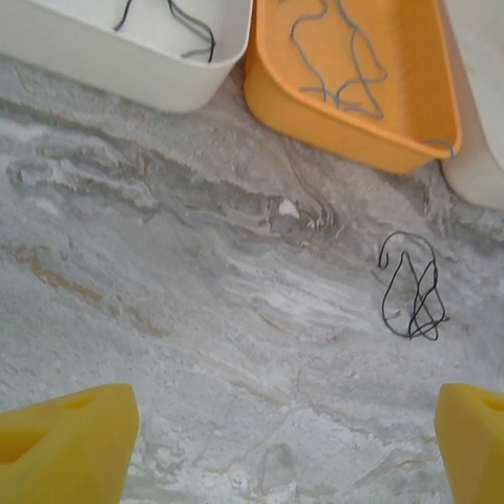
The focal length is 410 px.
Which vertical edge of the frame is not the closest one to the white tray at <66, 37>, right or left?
right
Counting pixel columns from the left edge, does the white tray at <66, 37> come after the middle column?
no
